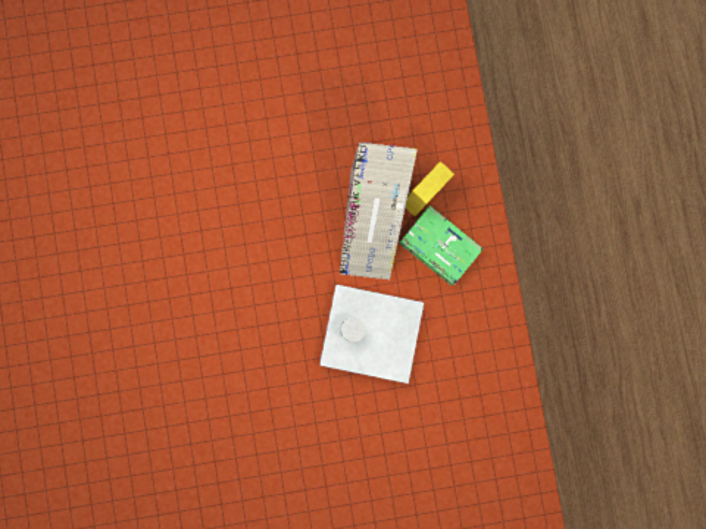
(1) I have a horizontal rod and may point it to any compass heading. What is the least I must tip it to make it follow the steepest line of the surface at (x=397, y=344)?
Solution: approximately 0 deg
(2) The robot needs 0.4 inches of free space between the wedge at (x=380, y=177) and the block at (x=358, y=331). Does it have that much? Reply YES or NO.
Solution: YES
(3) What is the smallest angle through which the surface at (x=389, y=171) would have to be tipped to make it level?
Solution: approximately 49 deg
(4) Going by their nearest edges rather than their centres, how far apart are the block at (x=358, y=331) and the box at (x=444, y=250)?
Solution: approximately 1.8 inches
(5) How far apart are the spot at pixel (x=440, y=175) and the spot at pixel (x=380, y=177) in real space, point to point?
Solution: approximately 3.2 inches
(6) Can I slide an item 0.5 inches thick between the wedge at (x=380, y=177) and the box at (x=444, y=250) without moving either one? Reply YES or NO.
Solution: NO
